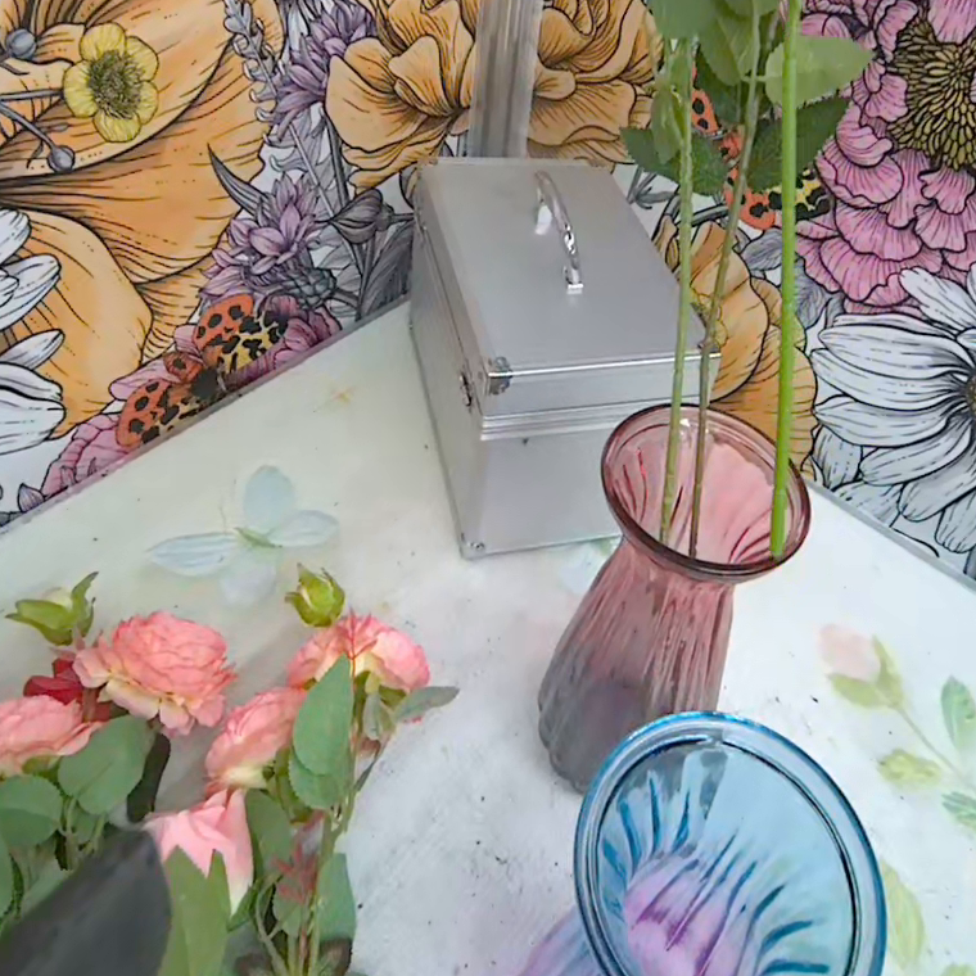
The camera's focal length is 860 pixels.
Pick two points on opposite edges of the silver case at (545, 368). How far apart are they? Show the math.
Actual span: about 26.9 cm
Opposite edges: (545, 162), (545, 545)
Span in pixels = 545 - 162 = 383 px
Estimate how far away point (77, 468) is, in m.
0.61
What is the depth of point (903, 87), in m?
0.61
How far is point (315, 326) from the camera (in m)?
0.76
